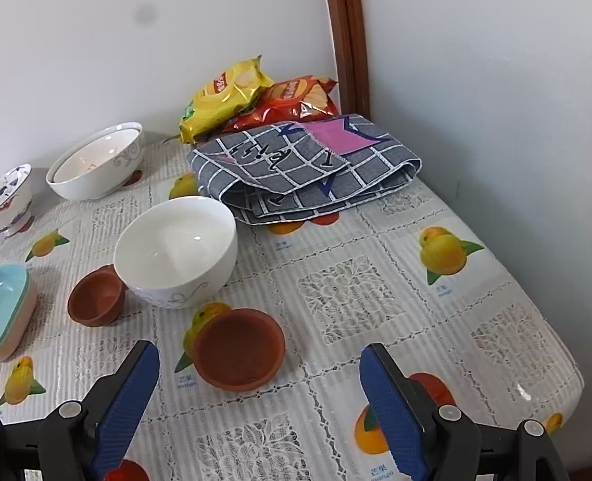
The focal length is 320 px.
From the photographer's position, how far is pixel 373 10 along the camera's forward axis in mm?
490

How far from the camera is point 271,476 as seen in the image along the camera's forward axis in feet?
0.60

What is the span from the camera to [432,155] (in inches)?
20.95

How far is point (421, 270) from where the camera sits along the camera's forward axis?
0.30m

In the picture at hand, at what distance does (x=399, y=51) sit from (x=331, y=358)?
1.734 feet

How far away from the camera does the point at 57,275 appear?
0.34 meters

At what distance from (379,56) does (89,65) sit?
563 millimetres

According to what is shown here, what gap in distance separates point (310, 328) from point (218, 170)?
0.647ft

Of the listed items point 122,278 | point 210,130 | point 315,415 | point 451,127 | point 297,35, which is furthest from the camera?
point 297,35

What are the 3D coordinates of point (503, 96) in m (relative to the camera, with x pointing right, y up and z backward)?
(0.280, 0.194, -0.330)

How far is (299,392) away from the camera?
22.9 centimetres

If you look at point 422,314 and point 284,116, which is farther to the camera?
point 284,116

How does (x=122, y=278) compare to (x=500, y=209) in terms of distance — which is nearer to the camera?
(x=122, y=278)

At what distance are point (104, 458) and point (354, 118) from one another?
49.2 centimetres

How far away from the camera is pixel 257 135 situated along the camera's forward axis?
0.43 metres

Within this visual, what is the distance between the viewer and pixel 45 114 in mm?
464

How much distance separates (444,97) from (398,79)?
0.12 metres

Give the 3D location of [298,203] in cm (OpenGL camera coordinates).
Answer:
(0.3, 4.2, -35.9)

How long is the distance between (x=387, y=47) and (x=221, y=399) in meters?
0.62

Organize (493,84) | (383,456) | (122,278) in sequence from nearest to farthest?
(383,456) → (122,278) → (493,84)

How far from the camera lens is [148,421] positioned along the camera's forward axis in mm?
213

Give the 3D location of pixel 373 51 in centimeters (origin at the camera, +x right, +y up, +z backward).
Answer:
(16.7, 38.4, -56.2)

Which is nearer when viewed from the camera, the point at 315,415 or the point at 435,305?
the point at 315,415
